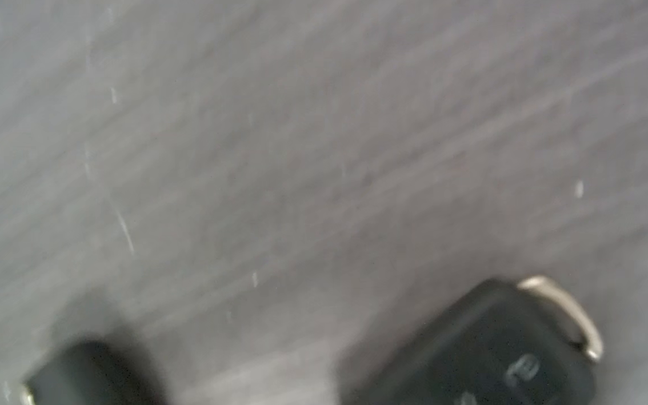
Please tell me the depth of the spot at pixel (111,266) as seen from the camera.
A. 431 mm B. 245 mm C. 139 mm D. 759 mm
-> C
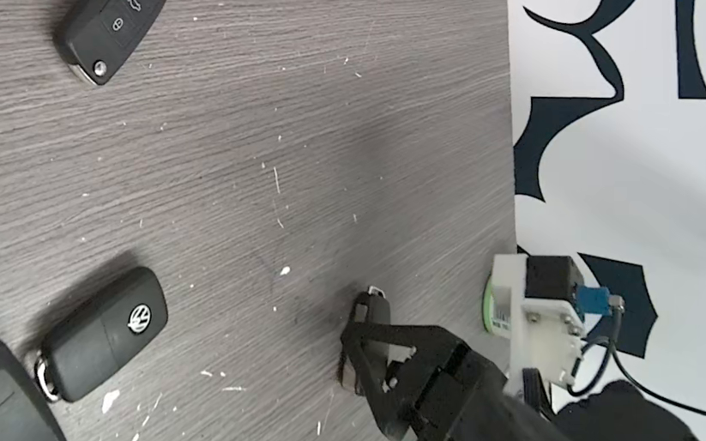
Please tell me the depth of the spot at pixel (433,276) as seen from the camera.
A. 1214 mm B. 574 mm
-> B
